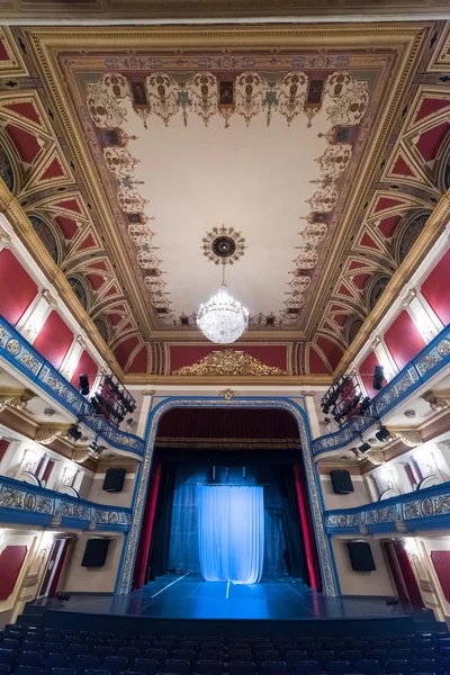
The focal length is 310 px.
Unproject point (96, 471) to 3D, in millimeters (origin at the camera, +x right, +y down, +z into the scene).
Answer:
(-4407, 4599, 10648)

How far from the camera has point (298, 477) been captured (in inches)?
475

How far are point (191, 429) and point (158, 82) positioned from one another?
424 inches

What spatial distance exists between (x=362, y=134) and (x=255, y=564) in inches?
598

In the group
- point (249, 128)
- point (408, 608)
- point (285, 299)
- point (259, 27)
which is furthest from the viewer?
point (285, 299)

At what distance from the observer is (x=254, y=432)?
12406mm

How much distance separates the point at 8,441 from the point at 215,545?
1016 cm

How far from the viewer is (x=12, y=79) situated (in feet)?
17.7

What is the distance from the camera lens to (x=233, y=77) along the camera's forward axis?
570cm

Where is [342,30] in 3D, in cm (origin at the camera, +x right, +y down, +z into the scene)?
(190, -497, 504)

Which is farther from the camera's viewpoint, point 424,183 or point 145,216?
point 145,216

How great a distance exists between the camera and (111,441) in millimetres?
9672

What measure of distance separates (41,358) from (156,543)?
10.2m

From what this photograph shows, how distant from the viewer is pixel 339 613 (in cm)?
637

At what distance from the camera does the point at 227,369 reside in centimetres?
1220

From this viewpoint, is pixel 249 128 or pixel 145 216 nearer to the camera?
pixel 249 128

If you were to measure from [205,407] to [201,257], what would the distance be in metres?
5.70

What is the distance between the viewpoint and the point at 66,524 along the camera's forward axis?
6.90m

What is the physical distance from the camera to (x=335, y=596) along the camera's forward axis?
857 cm

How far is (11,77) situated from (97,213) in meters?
2.84

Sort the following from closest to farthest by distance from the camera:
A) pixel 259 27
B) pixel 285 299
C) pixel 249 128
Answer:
pixel 259 27 < pixel 249 128 < pixel 285 299

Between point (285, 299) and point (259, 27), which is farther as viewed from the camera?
point (285, 299)

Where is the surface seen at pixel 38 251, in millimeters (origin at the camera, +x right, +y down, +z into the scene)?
(-4348, -2010, 7270)
